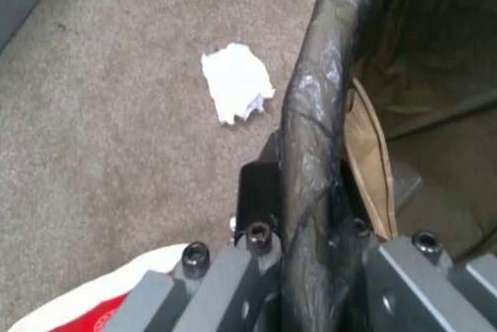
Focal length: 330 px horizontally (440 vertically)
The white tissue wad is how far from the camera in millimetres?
494 millimetres.

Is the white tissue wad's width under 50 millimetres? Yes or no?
No.

